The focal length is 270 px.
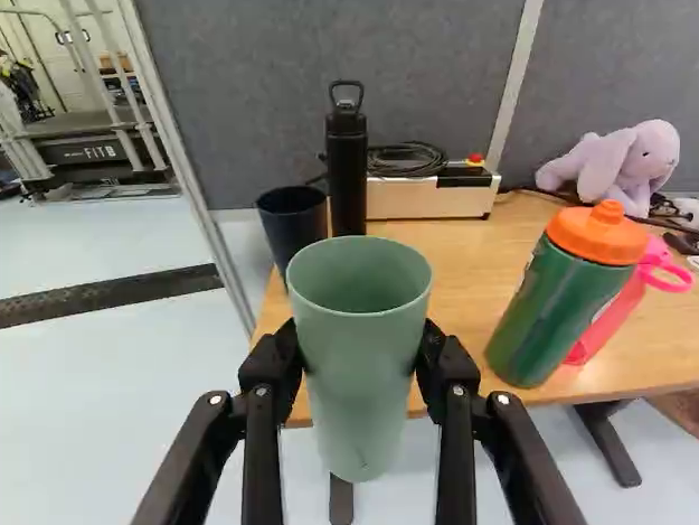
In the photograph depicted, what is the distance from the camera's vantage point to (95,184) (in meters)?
2.81

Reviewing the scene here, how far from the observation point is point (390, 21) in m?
0.59

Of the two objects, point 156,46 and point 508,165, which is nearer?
point 156,46

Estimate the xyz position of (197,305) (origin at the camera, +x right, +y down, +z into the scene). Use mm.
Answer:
(-811, 229, 1448)

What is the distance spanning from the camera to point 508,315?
0.28 meters

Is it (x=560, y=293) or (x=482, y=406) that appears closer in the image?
(x=482, y=406)

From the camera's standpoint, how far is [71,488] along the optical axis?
81.1cm

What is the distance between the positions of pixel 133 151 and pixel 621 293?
3.15 metres

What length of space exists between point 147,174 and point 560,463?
351.5cm

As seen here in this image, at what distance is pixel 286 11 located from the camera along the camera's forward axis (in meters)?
0.57

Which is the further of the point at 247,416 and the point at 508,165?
the point at 508,165

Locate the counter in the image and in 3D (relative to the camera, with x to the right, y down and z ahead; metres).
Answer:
(469,265), at (0.227, 0.007, 0.496)

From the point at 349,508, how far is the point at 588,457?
0.77 metres

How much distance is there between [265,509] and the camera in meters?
0.08

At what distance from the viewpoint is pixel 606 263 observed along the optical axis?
0.641 feet

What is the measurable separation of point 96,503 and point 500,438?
4.182 ft

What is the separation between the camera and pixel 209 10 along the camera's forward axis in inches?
22.34

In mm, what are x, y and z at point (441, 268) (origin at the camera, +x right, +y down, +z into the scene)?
(172, 11, 493)
